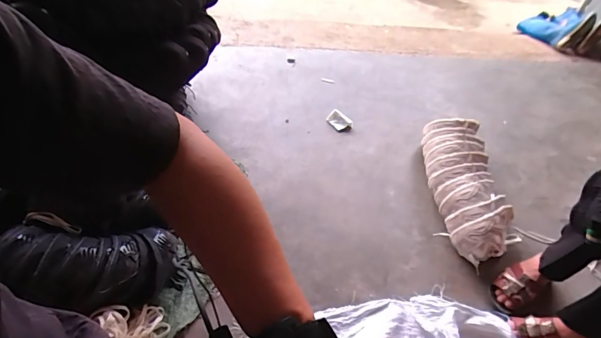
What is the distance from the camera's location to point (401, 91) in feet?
5.184

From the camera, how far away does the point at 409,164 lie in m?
1.331

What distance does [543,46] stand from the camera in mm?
1900

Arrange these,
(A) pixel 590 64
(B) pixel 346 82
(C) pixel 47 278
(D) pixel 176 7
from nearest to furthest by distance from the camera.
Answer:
(C) pixel 47 278
(D) pixel 176 7
(B) pixel 346 82
(A) pixel 590 64

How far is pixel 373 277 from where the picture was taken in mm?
999

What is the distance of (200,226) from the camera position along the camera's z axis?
1.096 feet

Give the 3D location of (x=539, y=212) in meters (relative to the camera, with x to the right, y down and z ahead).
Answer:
(0.762, 0.137, 1.213)

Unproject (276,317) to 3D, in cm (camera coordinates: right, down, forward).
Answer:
(-2.0, 12.2, 31.2)

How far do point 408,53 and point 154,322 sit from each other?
1.554 m

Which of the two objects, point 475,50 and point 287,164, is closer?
point 287,164

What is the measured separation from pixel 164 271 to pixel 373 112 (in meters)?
0.951

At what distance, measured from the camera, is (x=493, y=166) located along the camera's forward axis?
138.3 cm

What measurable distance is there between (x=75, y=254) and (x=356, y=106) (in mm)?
1061

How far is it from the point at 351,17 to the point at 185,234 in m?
1.820

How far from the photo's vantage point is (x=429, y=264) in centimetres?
104.5

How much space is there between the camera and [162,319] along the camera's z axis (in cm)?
85.9

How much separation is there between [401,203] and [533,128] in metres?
0.727

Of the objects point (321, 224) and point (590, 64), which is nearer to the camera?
point (321, 224)

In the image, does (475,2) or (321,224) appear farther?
(475,2)

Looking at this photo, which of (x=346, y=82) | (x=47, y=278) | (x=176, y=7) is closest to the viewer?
(x=47, y=278)

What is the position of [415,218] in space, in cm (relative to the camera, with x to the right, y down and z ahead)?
(34.4, 14.9, 114.0)

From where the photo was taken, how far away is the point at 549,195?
4.180 feet

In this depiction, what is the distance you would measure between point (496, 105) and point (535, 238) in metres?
0.689
